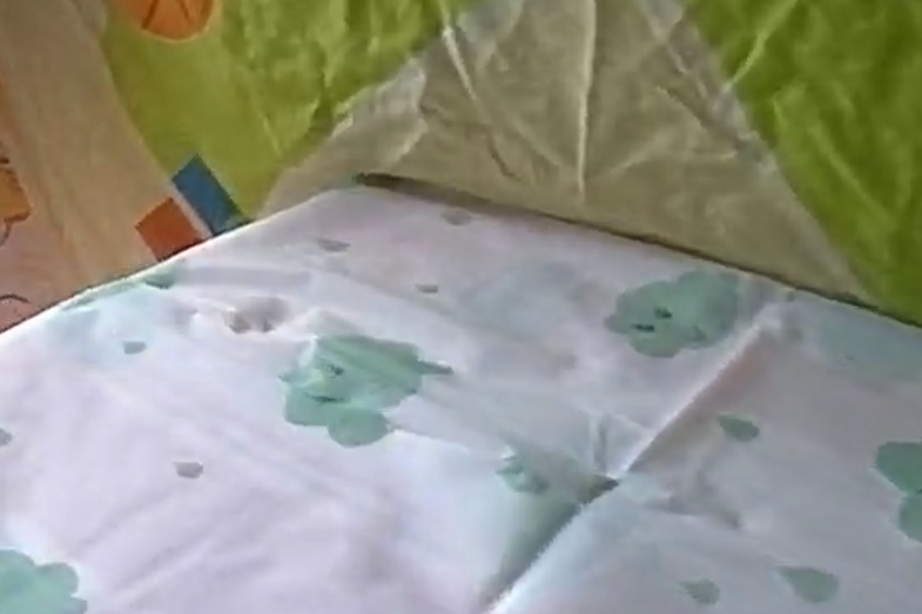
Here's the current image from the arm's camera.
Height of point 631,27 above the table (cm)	9.7
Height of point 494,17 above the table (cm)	9.2
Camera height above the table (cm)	16.4
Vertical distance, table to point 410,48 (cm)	7.4
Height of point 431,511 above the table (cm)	0.0
